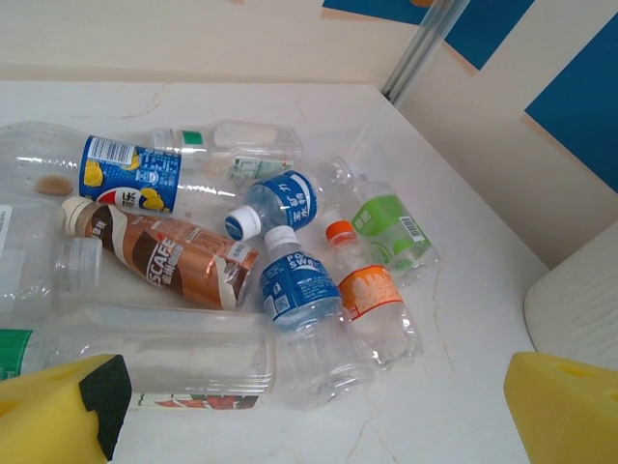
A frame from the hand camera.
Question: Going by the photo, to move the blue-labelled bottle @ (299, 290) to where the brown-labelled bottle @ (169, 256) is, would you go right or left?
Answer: left

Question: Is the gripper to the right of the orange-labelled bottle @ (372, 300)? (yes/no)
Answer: no

